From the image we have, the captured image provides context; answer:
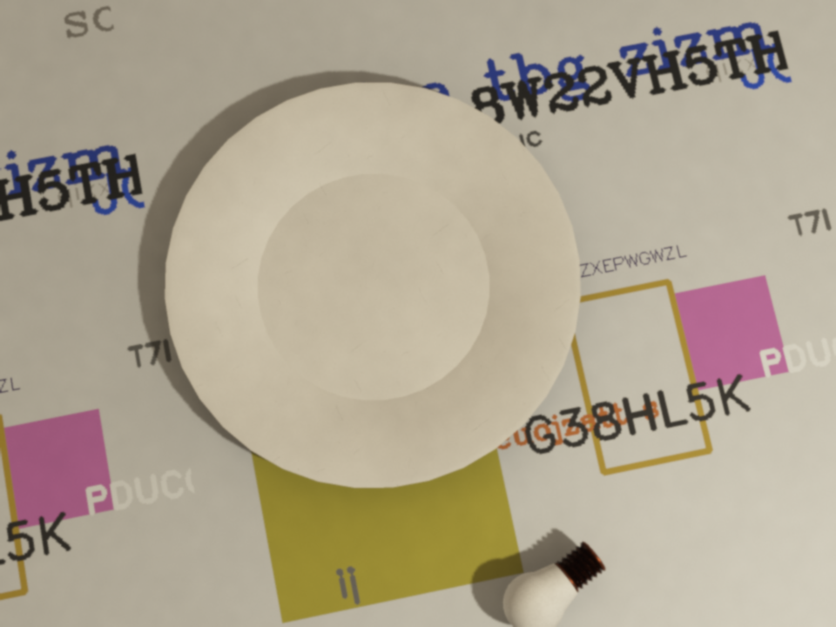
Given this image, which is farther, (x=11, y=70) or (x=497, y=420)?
(x=11, y=70)

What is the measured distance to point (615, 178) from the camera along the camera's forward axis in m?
0.695

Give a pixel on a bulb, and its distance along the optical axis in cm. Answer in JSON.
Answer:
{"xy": [550, 589], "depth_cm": 63.2}

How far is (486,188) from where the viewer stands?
2.239ft

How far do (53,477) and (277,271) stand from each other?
14.1 cm

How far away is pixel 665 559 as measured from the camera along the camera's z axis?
659 mm

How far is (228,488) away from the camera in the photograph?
2.177ft

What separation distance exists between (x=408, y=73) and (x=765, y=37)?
0.177 metres

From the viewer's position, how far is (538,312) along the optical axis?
26.32 inches

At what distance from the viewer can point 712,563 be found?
0.659 meters

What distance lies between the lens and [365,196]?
688 millimetres

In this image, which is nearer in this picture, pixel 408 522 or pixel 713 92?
pixel 408 522

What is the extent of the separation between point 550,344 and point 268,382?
132 millimetres

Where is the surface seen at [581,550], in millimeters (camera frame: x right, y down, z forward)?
(73, 106, 640)

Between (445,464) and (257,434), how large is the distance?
0.284 ft

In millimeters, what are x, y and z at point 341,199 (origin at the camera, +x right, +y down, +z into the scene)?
(-36, -54, 687)

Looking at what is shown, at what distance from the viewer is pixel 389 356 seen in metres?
0.672
